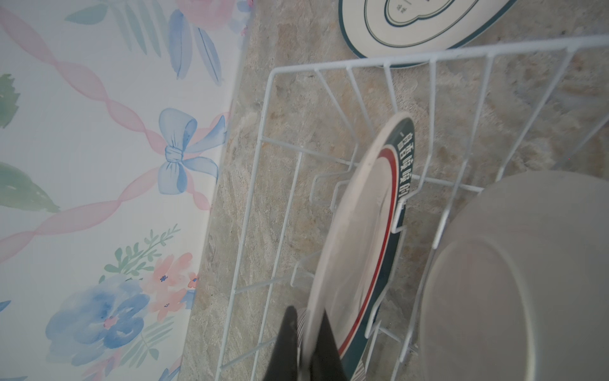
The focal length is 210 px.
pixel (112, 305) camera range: 38 centimeters
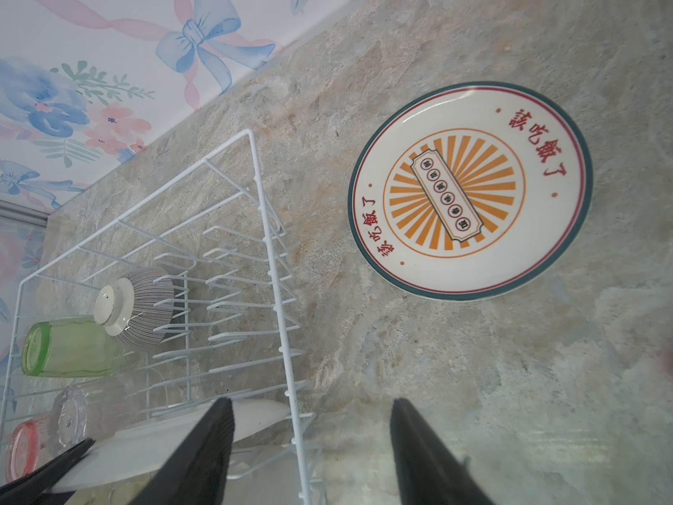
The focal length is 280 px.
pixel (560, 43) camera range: 26 centimeters
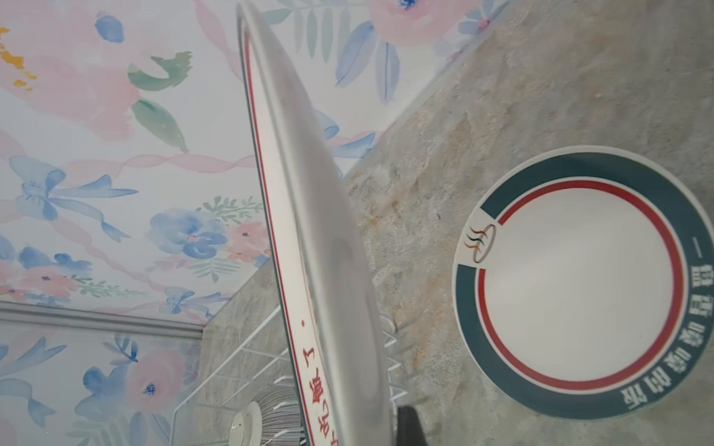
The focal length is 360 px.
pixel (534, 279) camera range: 28 centimeters
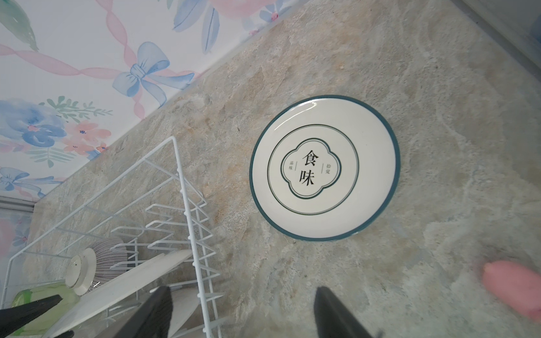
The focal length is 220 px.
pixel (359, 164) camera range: 28 centimeters
